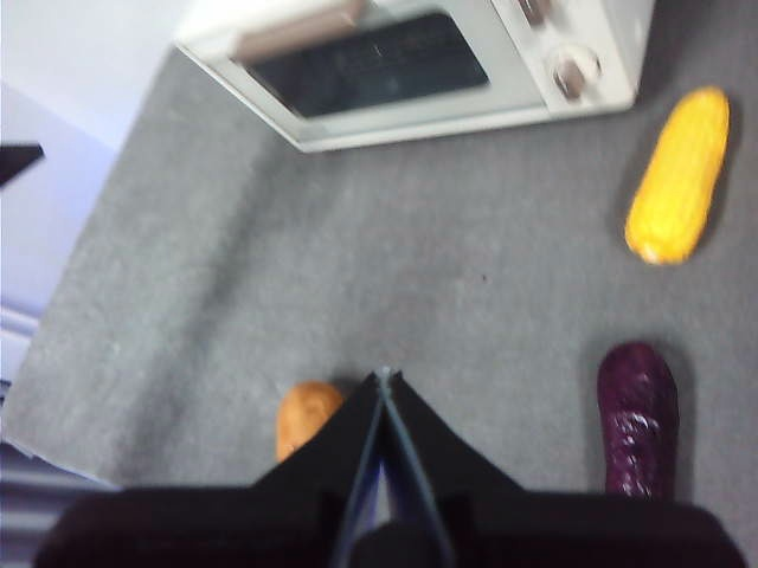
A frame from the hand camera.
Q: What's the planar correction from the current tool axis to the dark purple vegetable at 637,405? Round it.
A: Go 6 inches right and 4 inches down.
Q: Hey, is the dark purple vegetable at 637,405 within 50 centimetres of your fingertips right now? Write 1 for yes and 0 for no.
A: 1
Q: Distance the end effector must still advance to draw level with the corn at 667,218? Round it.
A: 9 inches along the approach axis.
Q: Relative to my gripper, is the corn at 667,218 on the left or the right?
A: Easy: right.
